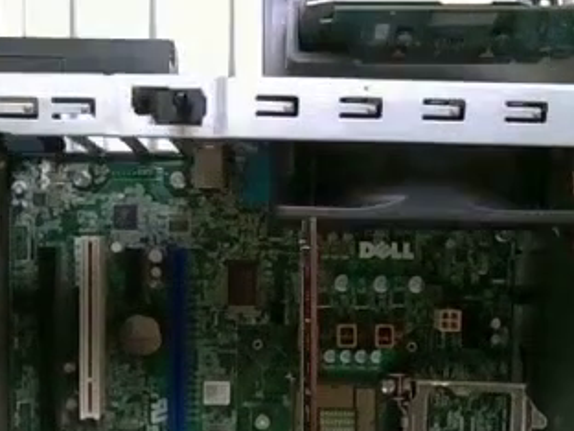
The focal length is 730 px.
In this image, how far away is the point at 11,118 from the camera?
0.19 meters

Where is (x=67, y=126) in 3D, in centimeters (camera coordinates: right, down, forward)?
(-5.8, -2.3, 19.3)

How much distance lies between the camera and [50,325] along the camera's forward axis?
0.34 metres

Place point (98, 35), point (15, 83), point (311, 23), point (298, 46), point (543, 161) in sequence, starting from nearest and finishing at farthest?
point (15, 83) < point (543, 161) < point (311, 23) < point (298, 46) < point (98, 35)

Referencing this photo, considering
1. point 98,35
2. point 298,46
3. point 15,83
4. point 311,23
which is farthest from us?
point 98,35

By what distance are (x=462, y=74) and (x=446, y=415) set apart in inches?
6.61

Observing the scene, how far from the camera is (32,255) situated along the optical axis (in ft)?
1.14

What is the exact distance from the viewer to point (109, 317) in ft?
1.13

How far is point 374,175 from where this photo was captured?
0.706 feet

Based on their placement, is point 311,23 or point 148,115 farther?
point 311,23

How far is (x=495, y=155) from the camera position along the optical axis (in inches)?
8.54

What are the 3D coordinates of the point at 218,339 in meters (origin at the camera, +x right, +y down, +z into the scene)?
(-0.034, 0.061, 0.349)

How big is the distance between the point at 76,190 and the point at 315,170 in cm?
17.1

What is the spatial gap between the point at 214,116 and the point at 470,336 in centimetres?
20.9

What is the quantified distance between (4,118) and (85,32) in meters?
0.18

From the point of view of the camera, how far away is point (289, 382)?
0.35 m

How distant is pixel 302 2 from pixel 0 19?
157mm

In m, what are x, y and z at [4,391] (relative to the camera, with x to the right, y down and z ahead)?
(-0.138, 0.086, 0.343)

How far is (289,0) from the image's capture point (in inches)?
14.38

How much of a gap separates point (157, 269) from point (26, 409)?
95 mm

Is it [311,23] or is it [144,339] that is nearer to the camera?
[311,23]

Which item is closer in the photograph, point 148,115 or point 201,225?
point 148,115

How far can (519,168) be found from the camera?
0.22 m
